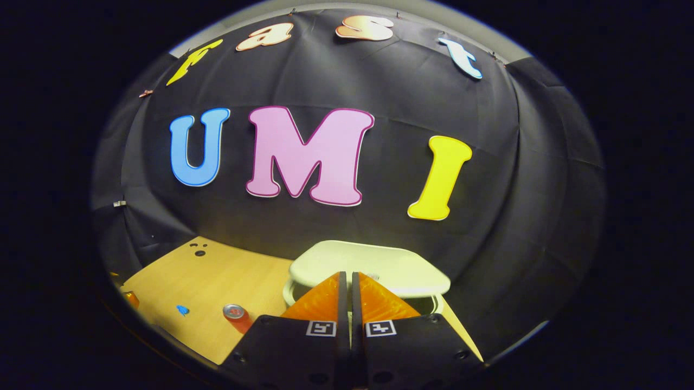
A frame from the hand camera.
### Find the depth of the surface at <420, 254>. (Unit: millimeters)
Roughly 578 mm from the viewpoint.

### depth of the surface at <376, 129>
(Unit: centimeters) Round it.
42 cm or so.

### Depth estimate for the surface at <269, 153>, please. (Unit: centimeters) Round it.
Close to 44 cm.

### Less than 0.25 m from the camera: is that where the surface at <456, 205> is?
No.

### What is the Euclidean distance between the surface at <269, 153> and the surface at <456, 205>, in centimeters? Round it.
Roughly 61 cm.

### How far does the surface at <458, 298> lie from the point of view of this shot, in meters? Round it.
It's roughly 0.56 m from the lens.

